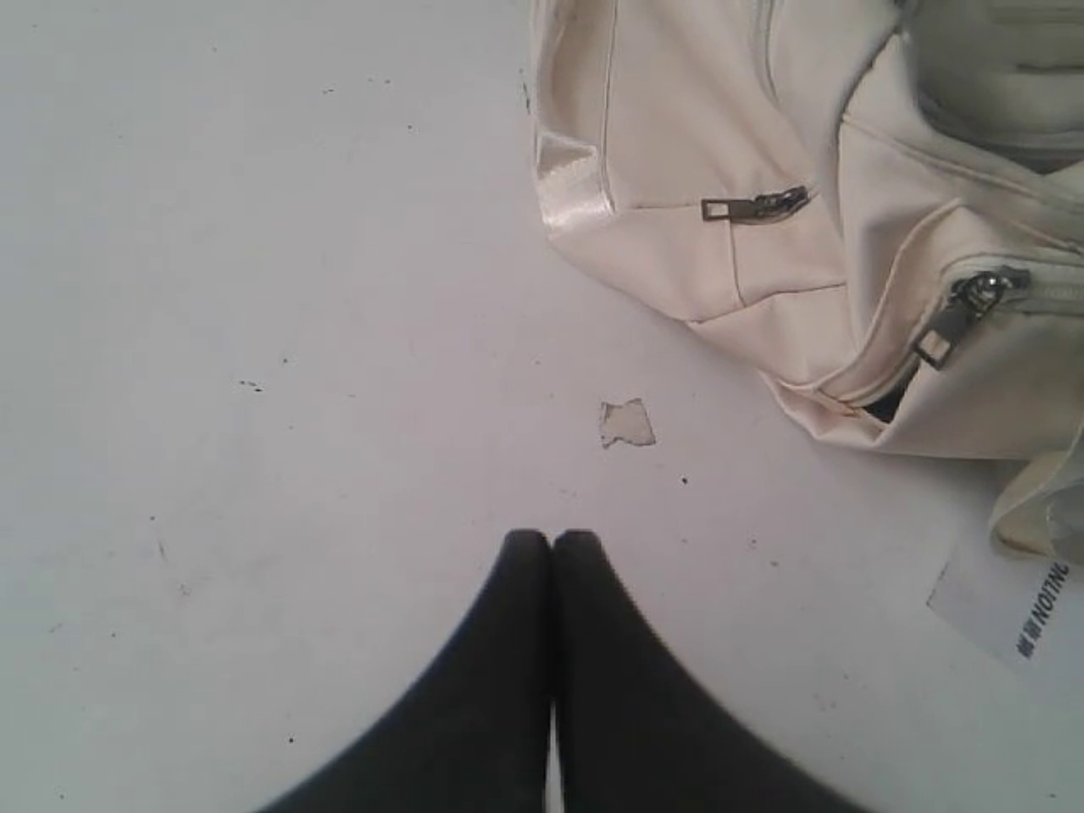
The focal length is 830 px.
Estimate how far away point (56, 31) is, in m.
0.43
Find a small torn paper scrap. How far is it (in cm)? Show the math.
Pixel: (629, 425)
Edge pixels: (598, 424), (649, 422)
Apparent size = sqrt((649 - 598)^2 + (424 - 422)^2) = 51 px
Real size: about 2.0 cm
Depth = focal length * real size / apparent size = 830 * 2.0 / 51 = 32.5 cm
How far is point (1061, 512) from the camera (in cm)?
30.5
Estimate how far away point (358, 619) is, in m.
0.26
